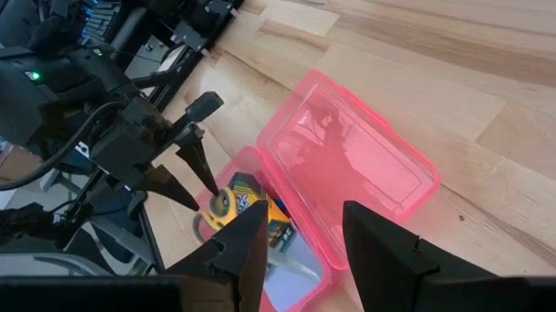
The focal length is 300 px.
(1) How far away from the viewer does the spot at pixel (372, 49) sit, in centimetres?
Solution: 38.8 cm
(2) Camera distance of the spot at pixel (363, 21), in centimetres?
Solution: 42.1 cm
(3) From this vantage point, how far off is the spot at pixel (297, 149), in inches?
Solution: 15.6 in
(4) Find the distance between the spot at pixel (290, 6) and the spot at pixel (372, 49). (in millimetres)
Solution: 244 mm
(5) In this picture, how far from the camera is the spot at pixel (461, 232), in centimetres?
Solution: 24.4 cm
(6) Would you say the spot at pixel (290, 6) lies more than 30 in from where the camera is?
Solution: no
